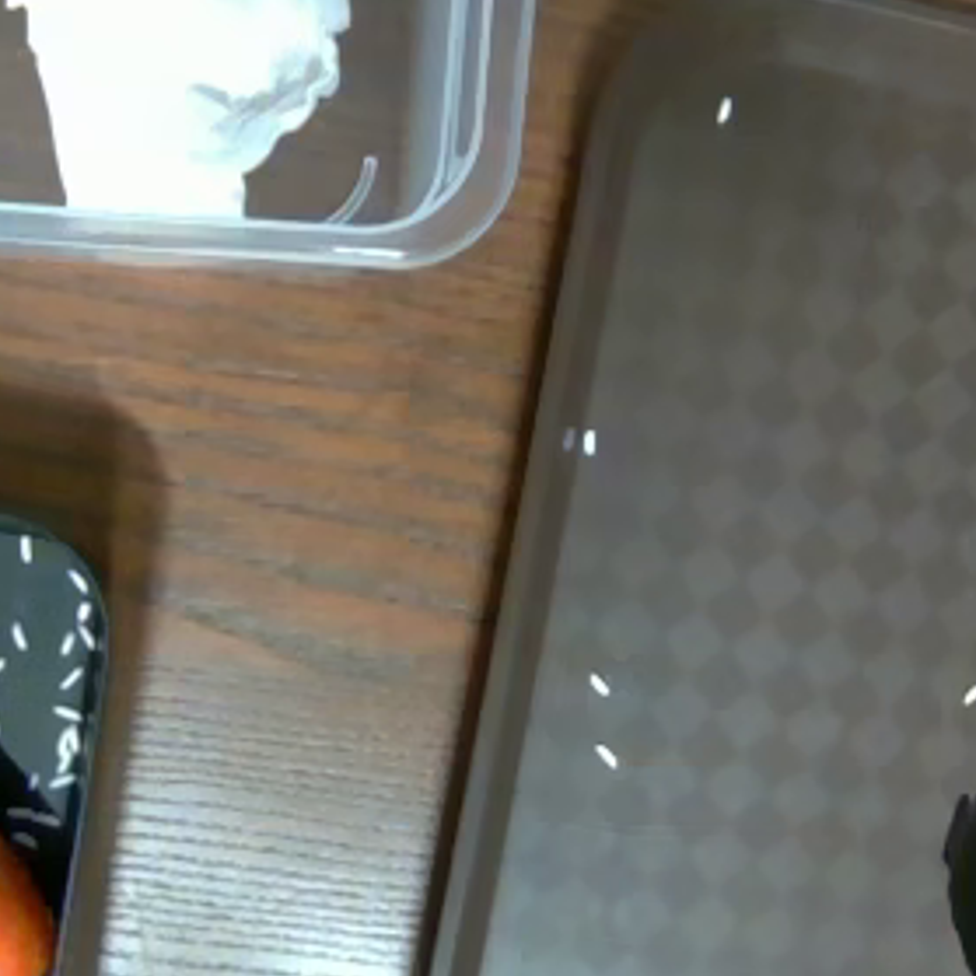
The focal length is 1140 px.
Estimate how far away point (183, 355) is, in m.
0.27
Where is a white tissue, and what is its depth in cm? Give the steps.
Location: (187, 19)
Edge pixels: (26, 15), (348, 15)
Size in the image = 348 − 26 = 322 px
Real size ≈ 7.1 cm
Distance = focal length × real size ÷ size in the image = 1140 × 7.1 ÷ 322 = 25.1 cm
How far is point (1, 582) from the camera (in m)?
0.27
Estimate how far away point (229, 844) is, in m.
0.28
